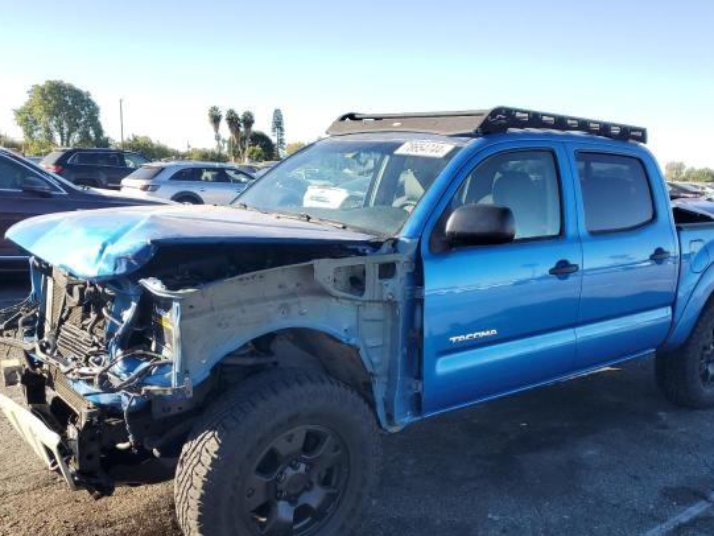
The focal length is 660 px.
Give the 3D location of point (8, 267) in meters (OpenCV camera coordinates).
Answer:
(-4.02, 0.00, 7.78)

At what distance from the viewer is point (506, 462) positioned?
3973 mm

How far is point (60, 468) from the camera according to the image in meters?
2.59

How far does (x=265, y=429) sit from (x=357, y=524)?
0.74 metres

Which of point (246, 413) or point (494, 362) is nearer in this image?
point (246, 413)

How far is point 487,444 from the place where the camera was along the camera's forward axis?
4.23 m

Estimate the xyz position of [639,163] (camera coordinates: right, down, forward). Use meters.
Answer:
(1.96, -0.73, 4.53)

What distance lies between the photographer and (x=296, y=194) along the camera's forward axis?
13.0 ft

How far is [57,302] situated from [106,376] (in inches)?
32.8

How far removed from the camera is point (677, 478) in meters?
3.85

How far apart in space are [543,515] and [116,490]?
7.39ft

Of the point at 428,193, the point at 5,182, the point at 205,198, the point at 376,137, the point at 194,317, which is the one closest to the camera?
the point at 194,317

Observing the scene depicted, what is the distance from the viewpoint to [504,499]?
354 cm

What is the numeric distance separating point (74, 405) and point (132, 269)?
0.80 meters

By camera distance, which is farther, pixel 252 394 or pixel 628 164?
pixel 628 164

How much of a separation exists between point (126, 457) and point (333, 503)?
0.91 meters

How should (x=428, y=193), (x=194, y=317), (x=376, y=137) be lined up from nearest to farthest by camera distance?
(x=194, y=317), (x=428, y=193), (x=376, y=137)

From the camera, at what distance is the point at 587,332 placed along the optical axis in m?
3.92

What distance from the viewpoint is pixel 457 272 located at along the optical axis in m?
3.18

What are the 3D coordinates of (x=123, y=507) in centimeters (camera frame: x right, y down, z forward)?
(-117, 121, 333)

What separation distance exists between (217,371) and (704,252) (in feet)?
12.0

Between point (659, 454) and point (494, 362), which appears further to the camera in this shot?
point (659, 454)

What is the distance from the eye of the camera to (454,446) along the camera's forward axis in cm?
419
